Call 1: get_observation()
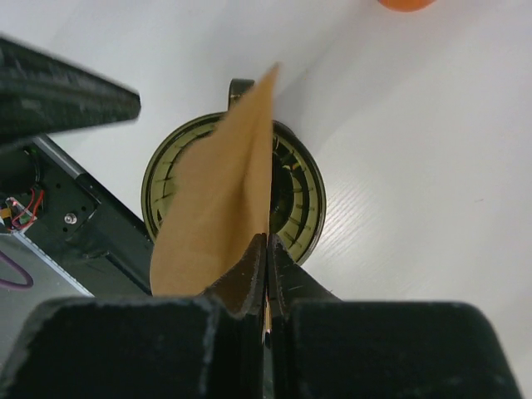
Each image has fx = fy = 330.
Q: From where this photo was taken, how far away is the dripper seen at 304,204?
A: ~200 millimetres.
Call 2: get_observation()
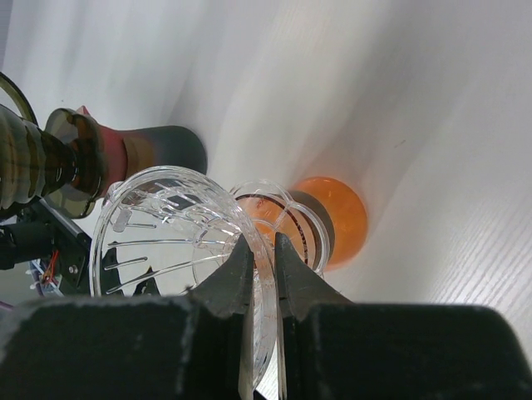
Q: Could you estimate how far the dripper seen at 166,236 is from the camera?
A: ~199 millimetres.
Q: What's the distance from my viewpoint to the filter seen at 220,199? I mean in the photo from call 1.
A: ~158 millimetres.
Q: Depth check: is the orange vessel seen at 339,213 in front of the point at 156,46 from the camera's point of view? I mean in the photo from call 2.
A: Yep.
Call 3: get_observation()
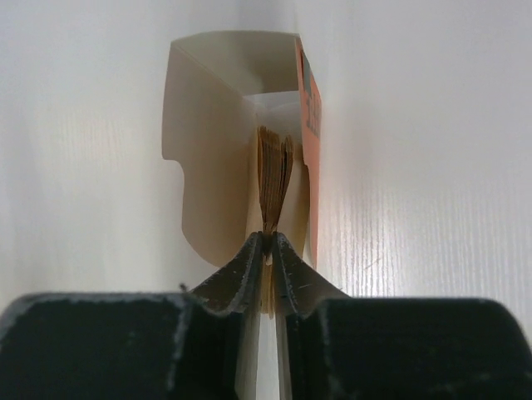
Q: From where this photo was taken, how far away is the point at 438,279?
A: ~244 millimetres.
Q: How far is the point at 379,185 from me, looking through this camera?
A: ~244 millimetres.
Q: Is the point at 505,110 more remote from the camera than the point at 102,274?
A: Nope.
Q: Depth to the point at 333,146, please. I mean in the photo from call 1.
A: ~376 millimetres.
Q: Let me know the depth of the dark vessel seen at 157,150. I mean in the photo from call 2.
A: ~331 millimetres.
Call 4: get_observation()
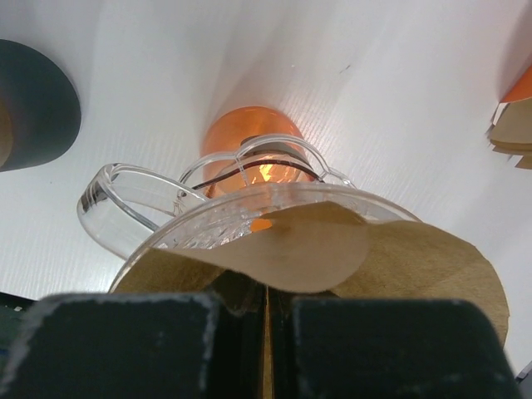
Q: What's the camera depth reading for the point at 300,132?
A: ~275 millimetres.
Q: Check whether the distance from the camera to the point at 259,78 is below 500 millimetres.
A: Yep.
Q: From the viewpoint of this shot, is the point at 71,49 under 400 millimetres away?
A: Yep.
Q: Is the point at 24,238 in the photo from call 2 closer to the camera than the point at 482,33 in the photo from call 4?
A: Nope.
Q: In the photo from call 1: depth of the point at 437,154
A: ~373 millimetres.
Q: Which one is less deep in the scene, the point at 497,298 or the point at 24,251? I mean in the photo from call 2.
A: The point at 497,298.
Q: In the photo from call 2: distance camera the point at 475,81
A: ~248 millimetres.
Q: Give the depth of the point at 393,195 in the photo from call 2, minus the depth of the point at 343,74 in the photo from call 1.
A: -73 millimetres.
